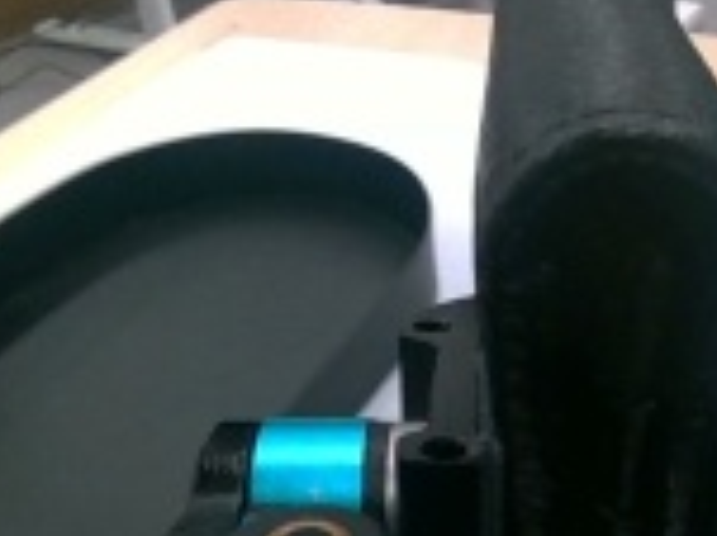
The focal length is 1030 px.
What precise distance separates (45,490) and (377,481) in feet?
0.808

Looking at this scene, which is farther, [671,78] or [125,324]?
[125,324]

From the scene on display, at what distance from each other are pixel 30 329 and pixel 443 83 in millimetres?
242

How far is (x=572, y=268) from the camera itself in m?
0.074

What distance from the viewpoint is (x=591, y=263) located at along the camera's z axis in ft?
0.242

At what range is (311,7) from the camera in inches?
27.18

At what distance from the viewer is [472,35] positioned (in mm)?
611

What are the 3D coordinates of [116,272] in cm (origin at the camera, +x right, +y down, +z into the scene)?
(-9.0, 0.3, 40.6)

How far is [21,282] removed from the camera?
0.395 m

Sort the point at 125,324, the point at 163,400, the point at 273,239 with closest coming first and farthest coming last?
1. the point at 163,400
2. the point at 125,324
3. the point at 273,239

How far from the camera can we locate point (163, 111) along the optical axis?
534 millimetres

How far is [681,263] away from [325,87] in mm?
472

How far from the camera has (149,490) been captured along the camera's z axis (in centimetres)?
30.3

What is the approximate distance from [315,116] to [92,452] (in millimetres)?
234

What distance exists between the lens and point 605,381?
0.252 ft

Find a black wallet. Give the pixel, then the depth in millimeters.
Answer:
(624,253), 73 millimeters

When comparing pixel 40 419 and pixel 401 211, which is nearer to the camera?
pixel 40 419

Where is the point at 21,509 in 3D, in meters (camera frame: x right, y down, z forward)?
(-0.096, 0.070, 0.304)
